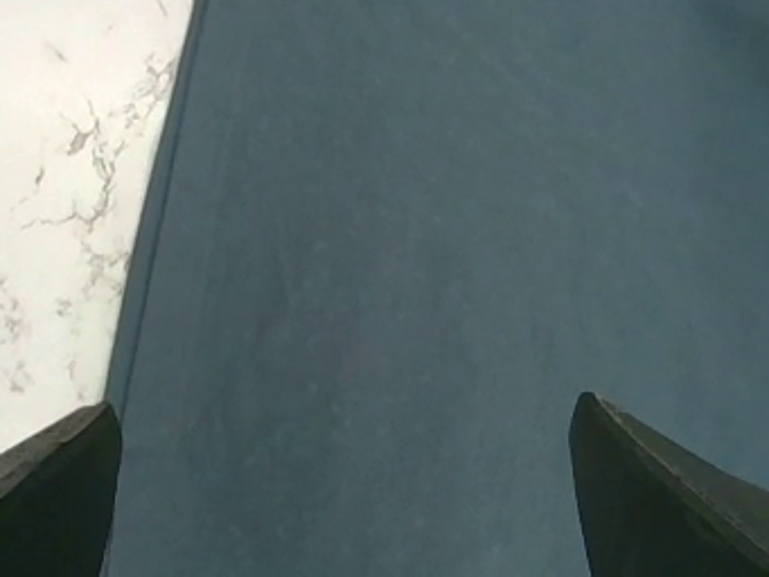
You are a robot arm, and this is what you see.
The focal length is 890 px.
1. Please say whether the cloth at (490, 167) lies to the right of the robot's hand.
Yes
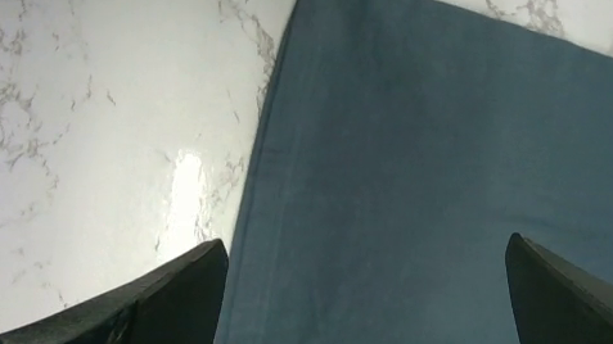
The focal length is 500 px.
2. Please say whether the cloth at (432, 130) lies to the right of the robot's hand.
Yes
